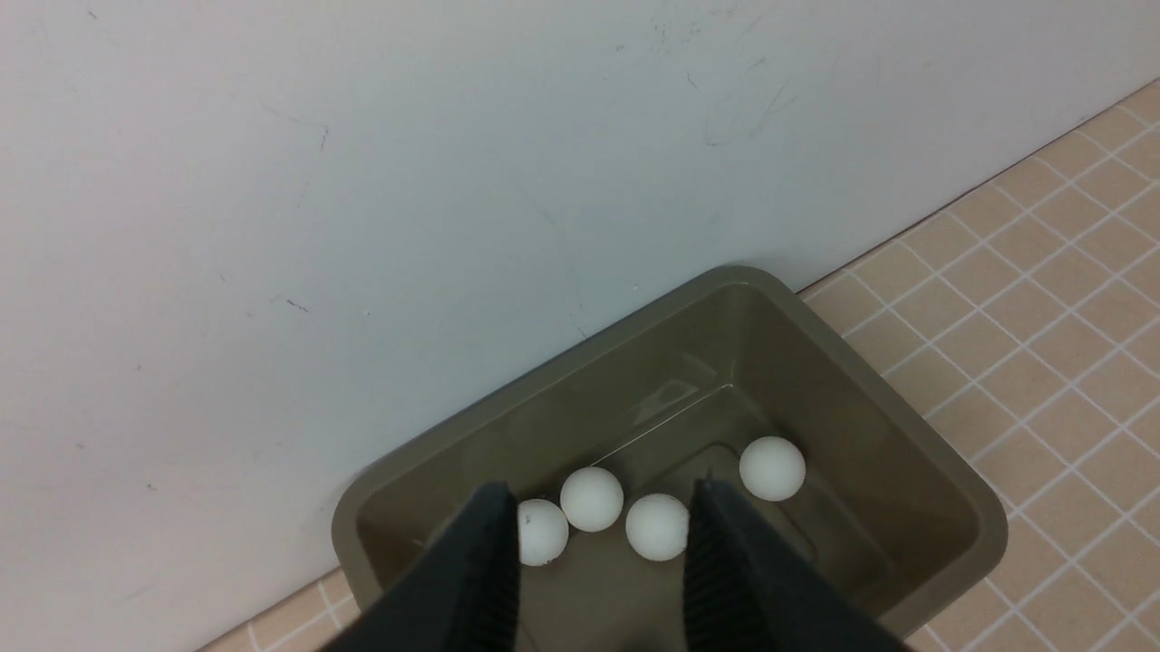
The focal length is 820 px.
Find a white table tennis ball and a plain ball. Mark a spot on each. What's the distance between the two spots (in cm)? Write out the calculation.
White table tennis ball: pixel (771, 458), depth ≈ 50.8 cm
Plain ball: pixel (590, 492), depth ≈ 50.4 cm
Gap across the image ≈ 11.4 cm
Depth gap = 50.8 − 50.4 = 0.4 cm
Total distance = √(gap across the image² + depth gap²) = √(11.4² + 0.4²) = 11.4 cm
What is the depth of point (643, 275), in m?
0.494
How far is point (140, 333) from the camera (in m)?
0.323
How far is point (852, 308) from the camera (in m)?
0.606
